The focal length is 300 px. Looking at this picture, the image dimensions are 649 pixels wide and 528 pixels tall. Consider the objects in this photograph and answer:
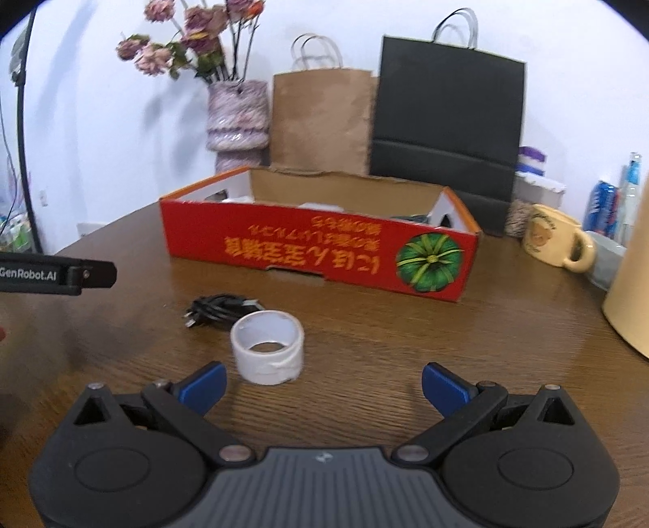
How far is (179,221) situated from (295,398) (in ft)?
0.762

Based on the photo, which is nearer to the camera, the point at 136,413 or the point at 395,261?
the point at 136,413

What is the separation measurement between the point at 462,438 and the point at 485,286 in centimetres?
28.4

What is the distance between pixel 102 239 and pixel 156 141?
471mm

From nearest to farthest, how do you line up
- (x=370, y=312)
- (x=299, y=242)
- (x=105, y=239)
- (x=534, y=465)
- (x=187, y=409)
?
(x=534, y=465) < (x=187, y=409) < (x=370, y=312) < (x=299, y=242) < (x=105, y=239)

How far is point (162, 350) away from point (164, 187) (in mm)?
738

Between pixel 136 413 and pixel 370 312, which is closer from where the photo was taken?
pixel 136 413

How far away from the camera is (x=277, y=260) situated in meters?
0.290

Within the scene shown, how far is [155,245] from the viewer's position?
0.351 meters

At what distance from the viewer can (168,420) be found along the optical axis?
2.53 inches

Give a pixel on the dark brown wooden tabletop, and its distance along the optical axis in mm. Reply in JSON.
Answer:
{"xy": [365, 333], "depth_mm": 226}

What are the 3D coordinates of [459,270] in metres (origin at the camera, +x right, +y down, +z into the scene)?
(0.119, -0.020, 0.250)

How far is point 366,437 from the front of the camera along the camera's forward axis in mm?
149

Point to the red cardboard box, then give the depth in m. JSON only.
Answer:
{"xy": [321, 260], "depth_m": 0.279}

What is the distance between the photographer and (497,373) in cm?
19.0

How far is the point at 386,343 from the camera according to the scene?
0.711ft

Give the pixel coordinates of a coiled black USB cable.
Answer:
(221, 311)

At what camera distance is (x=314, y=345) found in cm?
21.1

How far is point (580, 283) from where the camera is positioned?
13.05 inches

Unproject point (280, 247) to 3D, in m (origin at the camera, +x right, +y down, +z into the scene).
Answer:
(-0.043, -0.043, 0.282)
